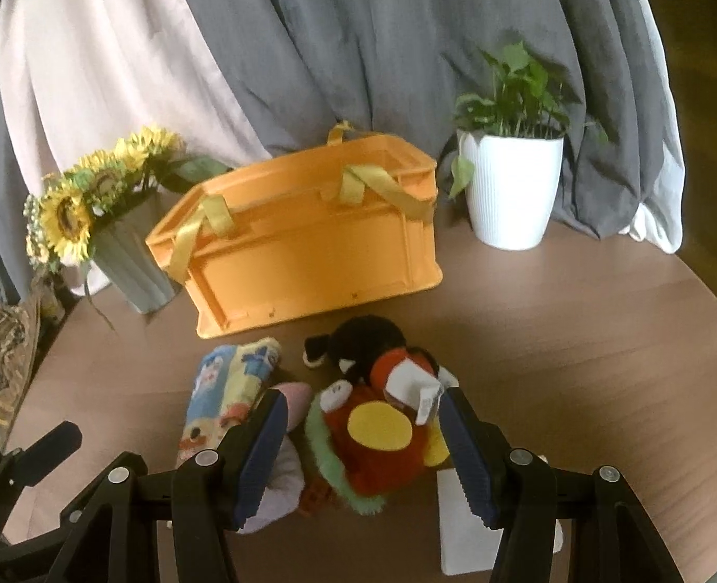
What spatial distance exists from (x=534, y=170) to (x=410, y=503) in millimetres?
347

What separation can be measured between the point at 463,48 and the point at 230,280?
0.465 m

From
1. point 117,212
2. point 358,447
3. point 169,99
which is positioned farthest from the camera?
point 169,99

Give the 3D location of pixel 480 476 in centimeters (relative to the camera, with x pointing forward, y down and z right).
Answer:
(6.9, 4.8, 3.2)

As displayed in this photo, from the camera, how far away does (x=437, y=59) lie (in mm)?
353

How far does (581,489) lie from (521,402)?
0.185 meters

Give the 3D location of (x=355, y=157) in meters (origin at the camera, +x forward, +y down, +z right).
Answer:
(0.409, -0.181, -0.004)

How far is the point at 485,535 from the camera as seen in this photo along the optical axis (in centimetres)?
14.7

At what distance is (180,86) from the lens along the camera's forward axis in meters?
0.359

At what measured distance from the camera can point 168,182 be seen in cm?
41.7

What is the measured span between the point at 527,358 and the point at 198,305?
1.131ft

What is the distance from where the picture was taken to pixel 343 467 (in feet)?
0.531

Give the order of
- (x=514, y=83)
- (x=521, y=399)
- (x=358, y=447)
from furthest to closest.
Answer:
(x=514, y=83) → (x=521, y=399) → (x=358, y=447)

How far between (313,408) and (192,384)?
0.580 feet

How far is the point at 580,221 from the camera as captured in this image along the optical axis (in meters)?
0.401

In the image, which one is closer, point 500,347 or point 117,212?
point 500,347

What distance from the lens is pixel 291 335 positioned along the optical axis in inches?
12.95

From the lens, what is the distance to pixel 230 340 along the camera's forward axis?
343 mm

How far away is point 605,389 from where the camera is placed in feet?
0.684

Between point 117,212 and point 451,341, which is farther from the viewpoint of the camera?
point 117,212

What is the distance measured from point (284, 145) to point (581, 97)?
1.588 ft

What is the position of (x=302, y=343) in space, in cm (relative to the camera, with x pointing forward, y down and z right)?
(31.8, 5.2, -5.7)

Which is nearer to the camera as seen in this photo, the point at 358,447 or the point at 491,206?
the point at 358,447
